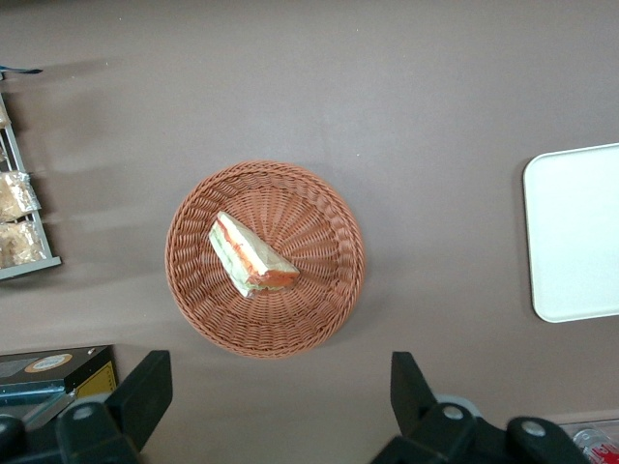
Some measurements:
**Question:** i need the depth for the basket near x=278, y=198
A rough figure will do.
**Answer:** 23 in.

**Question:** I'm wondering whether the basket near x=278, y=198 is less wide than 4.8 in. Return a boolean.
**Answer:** False

